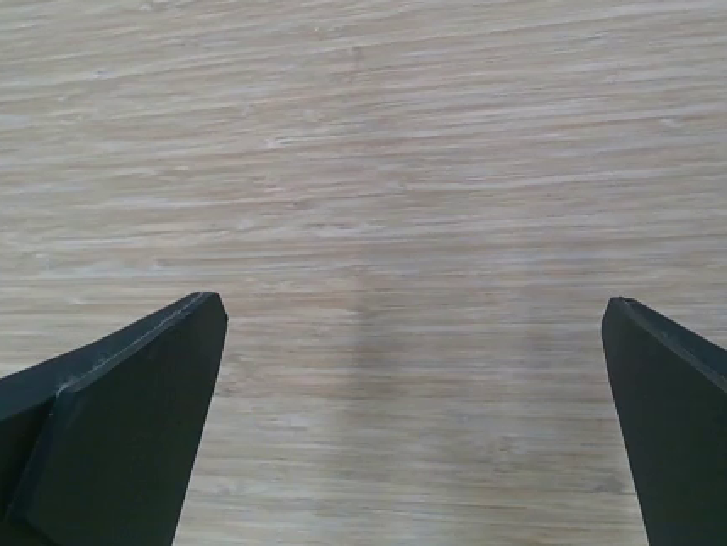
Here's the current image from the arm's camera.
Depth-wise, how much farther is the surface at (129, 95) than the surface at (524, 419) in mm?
92mm
